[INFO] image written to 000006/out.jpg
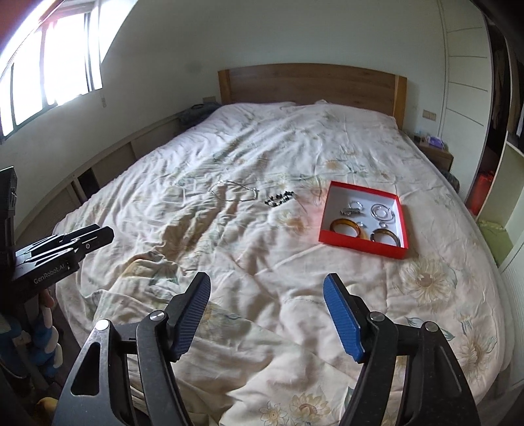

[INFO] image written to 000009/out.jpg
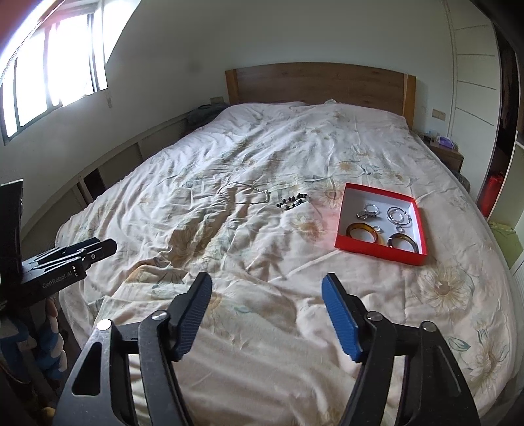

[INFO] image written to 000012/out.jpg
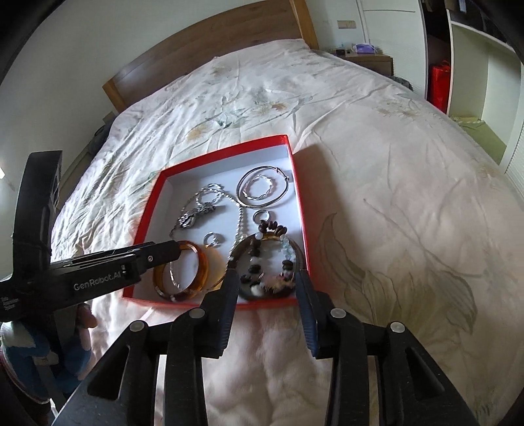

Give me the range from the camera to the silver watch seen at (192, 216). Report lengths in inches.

I'd estimate 10.1 inches.

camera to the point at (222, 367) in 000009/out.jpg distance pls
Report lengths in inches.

The camera is 9.1 inches from the point at (222, 367) in 000009/out.jpg.

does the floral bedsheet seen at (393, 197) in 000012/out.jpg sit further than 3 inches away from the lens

yes

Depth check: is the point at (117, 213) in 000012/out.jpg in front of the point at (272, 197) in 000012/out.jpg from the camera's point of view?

no

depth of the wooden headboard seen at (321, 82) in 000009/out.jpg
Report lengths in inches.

58.3 inches.

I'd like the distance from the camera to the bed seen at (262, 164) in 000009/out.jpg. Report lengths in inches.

About 26.7 inches.

